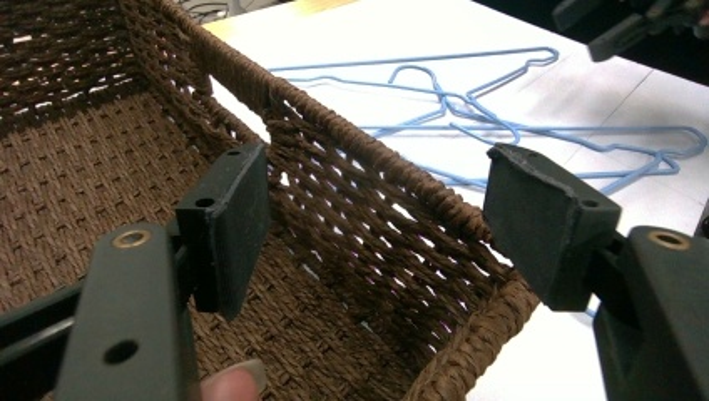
Prompt: What's the depth to the point at [122, 241]? Answer in a sentence.
Response: From the look of it, the point at [122, 241] is 2.9 inches from the camera.

Prompt: What's the distance between the point at [122, 241] and the point at [173, 264]? Answer in a sentence.
Response: In the real scene, the point at [122, 241] and the point at [173, 264] are separated by 0.6 inches, point to point.

Prompt: Need depth of the point at [59, 65] from the camera. Answer in a sentence.
Response: The image puts the point at [59, 65] at a depth of 12.0 inches.

Prompt: Give me the range from the camera to the point at [94, 65]. Answer in a sentence.
Response: The distance between the lens and the point at [94, 65] is 12.7 inches.

Prompt: Looking at this photo, what's the depth of the point at [303, 30]? Answer in a sentence.
Response: Seen from the camera, the point at [303, 30] lies at a depth of 18.8 inches.

Prompt: For the log: distance between the point at [303, 30] and the point at [94, 65]? Answer in a sentence.
Response: distance from the point at [303, 30] to the point at [94, 65] is roughly 9.8 inches

